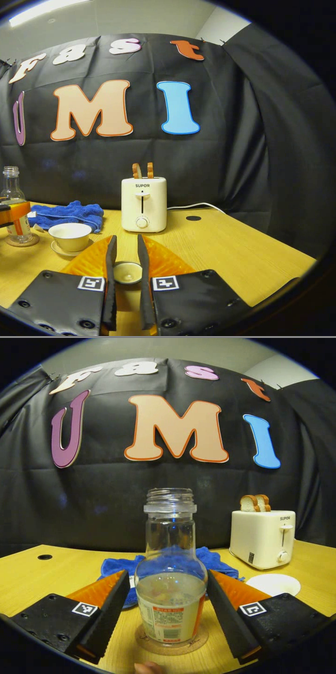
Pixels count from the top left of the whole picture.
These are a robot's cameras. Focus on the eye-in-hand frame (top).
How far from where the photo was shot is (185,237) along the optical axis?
14.18 inches

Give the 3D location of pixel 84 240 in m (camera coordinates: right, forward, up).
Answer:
(-0.150, 0.217, -0.159)

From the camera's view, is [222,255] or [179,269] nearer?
[179,269]

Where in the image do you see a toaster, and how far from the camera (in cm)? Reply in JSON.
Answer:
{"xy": [143, 204], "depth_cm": 37.5}

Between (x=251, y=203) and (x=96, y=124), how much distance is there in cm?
85.6

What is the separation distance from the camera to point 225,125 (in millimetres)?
635

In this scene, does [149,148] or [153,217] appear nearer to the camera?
[153,217]

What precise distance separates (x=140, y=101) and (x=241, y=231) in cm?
67.0

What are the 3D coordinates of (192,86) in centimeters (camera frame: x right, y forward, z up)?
(14.8, 62.7, 44.6)

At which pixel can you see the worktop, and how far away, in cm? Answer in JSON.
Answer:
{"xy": [226, 252], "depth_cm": 26.3}

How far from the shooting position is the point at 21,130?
1.412ft

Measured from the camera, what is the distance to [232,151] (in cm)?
64.4

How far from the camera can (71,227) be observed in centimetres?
24.7

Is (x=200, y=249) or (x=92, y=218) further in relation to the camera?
(x=92, y=218)

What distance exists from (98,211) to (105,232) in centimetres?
10.2

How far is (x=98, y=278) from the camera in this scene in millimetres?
56

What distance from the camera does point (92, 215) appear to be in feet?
1.307

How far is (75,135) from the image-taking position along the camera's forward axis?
1.757 ft

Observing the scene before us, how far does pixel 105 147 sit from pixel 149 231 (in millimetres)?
415
